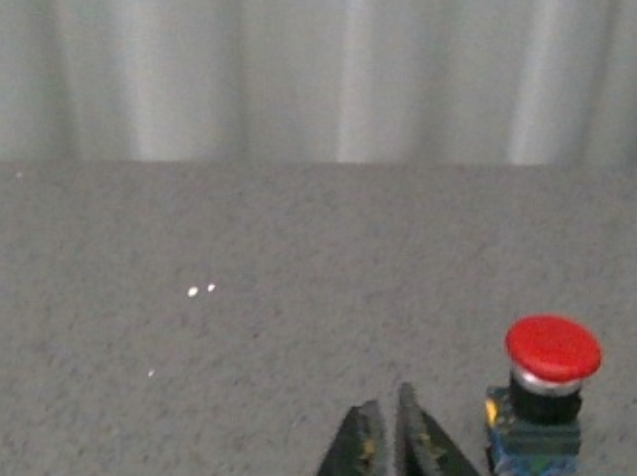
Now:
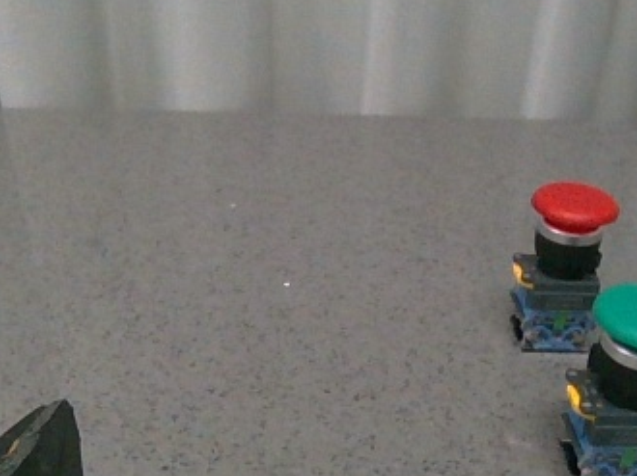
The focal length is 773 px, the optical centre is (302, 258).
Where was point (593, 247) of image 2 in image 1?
[573, 395]
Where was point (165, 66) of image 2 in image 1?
[126, 115]
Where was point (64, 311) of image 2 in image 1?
[2, 443]
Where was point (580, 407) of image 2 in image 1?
out of view
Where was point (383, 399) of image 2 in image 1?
out of view
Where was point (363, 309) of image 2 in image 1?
[326, 435]
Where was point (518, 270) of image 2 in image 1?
[492, 409]
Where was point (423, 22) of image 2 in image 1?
[400, 67]
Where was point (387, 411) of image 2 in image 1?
out of view
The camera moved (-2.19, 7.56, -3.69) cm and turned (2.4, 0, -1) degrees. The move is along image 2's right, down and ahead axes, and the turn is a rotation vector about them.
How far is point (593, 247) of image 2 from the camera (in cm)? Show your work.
In image 1: (573, 395)
Lens distortion: small
Without the rotation = (573, 395) rotated by (-2.4, 0, 1) degrees = (573, 433)
Disparity in y = 433 - 247 = 186 px
Pixels from centre = 433 - 258 = 175 px
Depth = (focal length · move down - pixels from centre · move ahead) / disparity = (773 · 7.56 - 175 · (-3.69)) / 186 = (5843.88 - (-645.75)) / 186 = 6489.63 / 186 = 34.9 cm
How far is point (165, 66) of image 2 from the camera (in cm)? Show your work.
In image 1: (126, 115)
Lens distortion: small
Without the rotation = (126, 115) rotated by (-2.4, 0, 1) degrees = (129, 145)
Disparity in y = 145 - 66 = 79 px
Pixels from centre = 145 - 258 = -113 px
Depth = (focal length · move down - pixels from centre · move ahead) / disparity = (773 · 7.56 - (-113) · (-3.69)) / 79 = (5843.88 - 416.97) / 79 = 5426.91 / 79 = 68.7 cm
